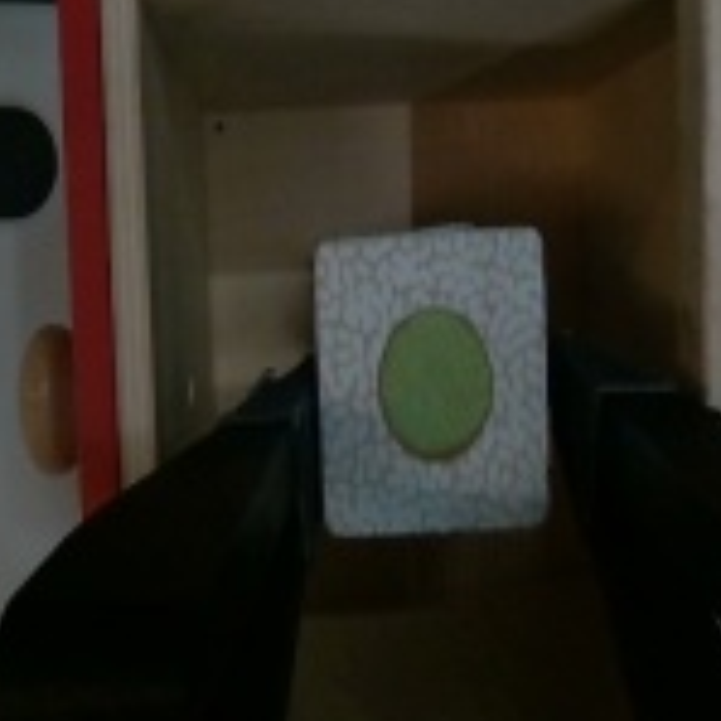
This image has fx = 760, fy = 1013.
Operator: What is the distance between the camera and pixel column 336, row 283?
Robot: I'd say 11.3 cm.
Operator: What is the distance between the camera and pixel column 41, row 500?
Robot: I'd say 22.1 cm.
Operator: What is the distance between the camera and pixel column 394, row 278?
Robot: I'd say 11.3 cm.
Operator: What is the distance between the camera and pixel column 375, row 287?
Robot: I'd say 11.3 cm.
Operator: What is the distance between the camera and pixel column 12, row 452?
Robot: I'd say 21.9 cm.
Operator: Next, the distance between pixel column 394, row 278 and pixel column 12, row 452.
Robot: Estimated: 15.1 cm.
